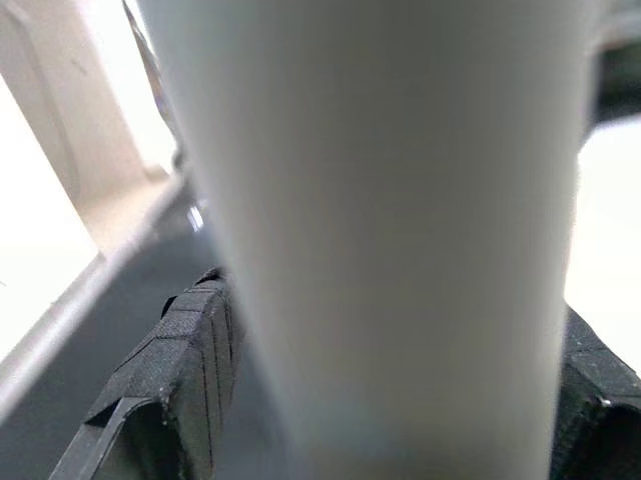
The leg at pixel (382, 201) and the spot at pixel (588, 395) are 4.7 cm apart.
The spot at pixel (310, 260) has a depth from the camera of 4.7 cm.
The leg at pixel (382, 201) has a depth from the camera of 4.1 cm.
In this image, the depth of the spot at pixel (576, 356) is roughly 6.4 cm.
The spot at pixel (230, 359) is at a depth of 8.1 cm.
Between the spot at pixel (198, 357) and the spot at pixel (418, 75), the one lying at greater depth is the spot at pixel (198, 357).
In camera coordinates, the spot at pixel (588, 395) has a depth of 6.0 cm.
